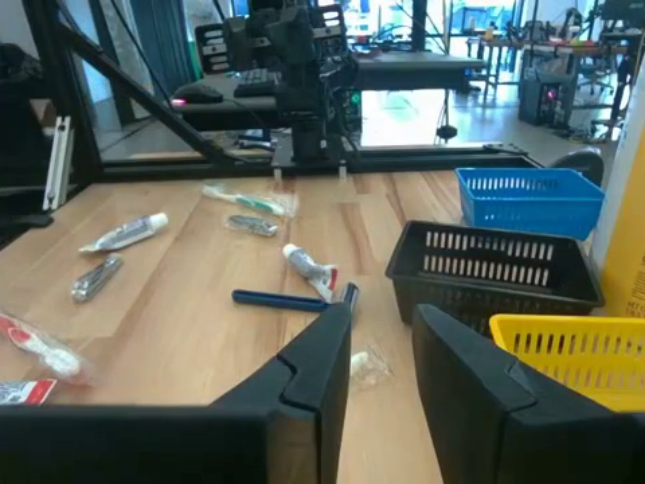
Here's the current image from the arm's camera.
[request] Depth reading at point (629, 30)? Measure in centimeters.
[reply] 334.7 centimeters
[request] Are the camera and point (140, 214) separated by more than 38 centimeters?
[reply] Yep
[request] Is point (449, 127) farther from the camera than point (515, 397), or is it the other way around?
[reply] Point (449, 127)
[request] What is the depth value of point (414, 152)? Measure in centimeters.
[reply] 78.4 centimeters
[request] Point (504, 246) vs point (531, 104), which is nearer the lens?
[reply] Point (504, 246)
